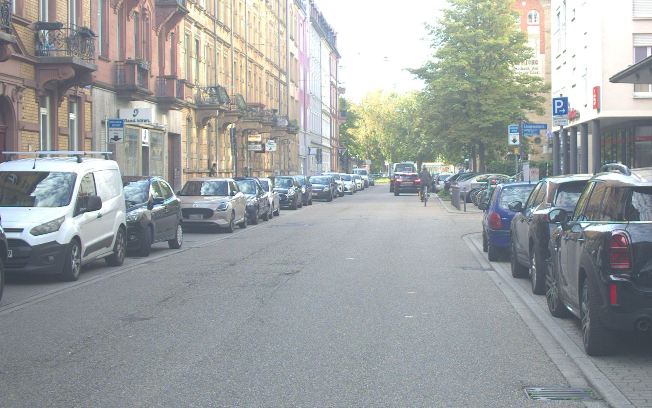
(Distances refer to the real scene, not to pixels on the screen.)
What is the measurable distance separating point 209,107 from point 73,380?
1693 inches

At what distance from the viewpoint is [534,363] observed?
378 inches

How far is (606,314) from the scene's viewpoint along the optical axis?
30.9 ft

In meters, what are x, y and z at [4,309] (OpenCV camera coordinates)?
(-3.62, 1.23, 13.17)

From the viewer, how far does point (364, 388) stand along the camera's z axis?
329 inches

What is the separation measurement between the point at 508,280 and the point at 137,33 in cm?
2479

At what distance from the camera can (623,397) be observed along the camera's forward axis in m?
8.16

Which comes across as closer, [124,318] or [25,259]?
[124,318]

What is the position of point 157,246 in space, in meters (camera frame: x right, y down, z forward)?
(-3.11, 0.87, 21.74)

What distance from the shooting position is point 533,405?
7.83 m

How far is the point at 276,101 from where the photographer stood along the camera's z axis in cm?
7526

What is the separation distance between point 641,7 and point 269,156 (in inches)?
1352

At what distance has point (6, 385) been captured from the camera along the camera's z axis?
8560 mm

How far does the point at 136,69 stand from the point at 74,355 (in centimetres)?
2831

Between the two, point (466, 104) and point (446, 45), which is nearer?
point (446, 45)

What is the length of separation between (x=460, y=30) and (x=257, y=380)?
5608cm

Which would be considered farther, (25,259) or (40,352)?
(25,259)

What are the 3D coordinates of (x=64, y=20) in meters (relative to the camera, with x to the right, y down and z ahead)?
(-7.01, -4.79, 31.36)

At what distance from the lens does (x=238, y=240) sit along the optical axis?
1035 inches

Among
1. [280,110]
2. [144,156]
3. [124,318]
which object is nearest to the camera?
[124,318]

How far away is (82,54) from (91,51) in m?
0.78

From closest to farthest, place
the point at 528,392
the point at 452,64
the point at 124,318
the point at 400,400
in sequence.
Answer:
the point at 400,400
the point at 528,392
the point at 124,318
the point at 452,64

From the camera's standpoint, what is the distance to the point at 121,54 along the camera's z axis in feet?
122
